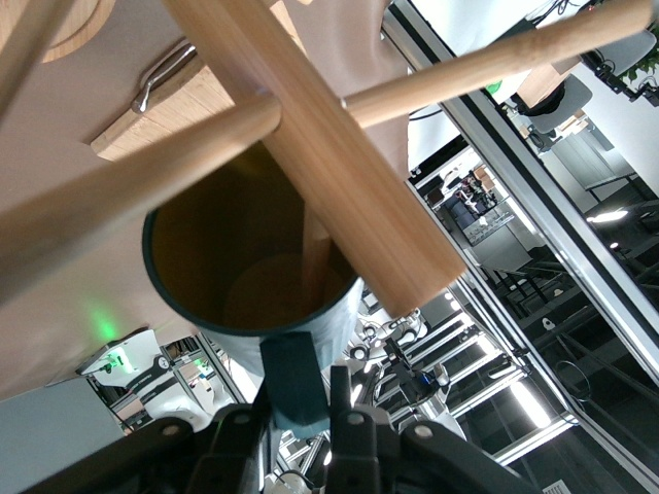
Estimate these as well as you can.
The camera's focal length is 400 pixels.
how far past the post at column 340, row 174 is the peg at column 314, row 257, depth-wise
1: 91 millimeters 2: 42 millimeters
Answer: 2
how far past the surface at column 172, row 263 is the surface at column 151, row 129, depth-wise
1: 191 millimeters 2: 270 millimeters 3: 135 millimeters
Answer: 2
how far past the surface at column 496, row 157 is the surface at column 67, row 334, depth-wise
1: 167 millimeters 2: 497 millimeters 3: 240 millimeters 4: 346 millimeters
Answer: 4
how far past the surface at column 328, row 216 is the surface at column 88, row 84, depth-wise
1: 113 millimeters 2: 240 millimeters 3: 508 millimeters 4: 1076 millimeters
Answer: 2
